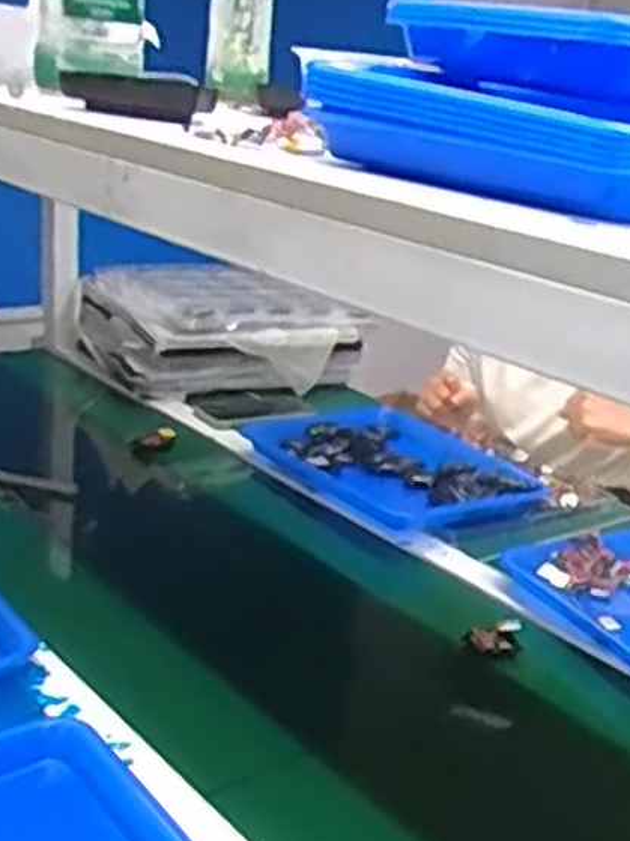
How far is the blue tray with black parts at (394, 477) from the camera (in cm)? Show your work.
Edge pixels: (239, 429), (548, 500)
True span ≈ 38.8 cm
Span in the image = √((548 - 239)² + (500 - 429)²) = 317 px
Focal length ≈ 1070 px
Depth = focal length × true span / span in the image = 1070 × 38.8 / 317 = 131.0 cm
